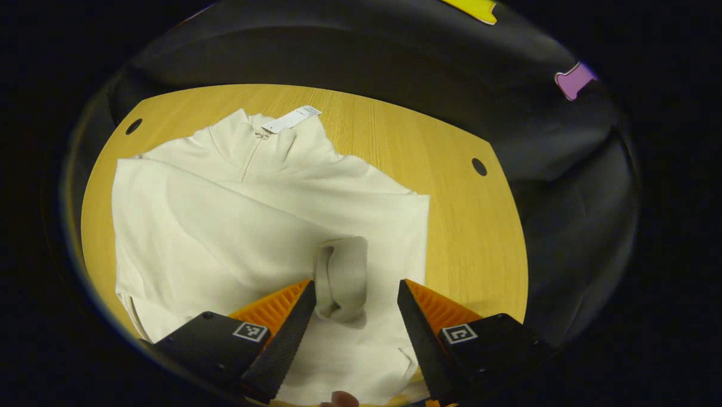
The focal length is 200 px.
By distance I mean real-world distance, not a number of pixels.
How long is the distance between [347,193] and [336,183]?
0.021 m

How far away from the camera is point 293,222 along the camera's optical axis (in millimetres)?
205

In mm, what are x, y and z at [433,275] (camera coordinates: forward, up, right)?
(252, -120, 108)

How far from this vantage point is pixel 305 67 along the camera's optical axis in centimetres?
26.1

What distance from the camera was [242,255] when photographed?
0.171 meters

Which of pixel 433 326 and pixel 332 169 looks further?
pixel 332 169

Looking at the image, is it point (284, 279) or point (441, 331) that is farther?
point (284, 279)

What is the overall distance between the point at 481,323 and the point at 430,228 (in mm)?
225

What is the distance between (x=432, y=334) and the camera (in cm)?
6.7

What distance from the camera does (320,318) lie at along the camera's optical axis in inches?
6.69

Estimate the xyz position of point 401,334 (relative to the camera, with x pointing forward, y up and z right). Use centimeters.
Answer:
(18.1, -18.3, 4.9)

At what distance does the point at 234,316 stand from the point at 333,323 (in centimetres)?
13.3

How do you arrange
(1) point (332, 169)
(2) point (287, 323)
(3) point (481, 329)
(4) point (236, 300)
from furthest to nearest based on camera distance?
(1) point (332, 169)
(4) point (236, 300)
(2) point (287, 323)
(3) point (481, 329)

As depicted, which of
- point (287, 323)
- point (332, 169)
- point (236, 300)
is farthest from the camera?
point (332, 169)

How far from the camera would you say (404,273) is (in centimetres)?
22.6

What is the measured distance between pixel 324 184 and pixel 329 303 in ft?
0.524

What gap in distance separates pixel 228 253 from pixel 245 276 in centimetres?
3.3

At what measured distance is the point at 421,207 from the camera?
0.270 metres

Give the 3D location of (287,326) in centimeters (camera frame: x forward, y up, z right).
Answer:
(8.2, -7.9, -4.2)

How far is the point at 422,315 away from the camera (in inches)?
3.40

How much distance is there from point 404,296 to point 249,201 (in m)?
0.198

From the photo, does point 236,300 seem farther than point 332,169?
No

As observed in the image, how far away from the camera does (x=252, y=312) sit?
0.082 meters
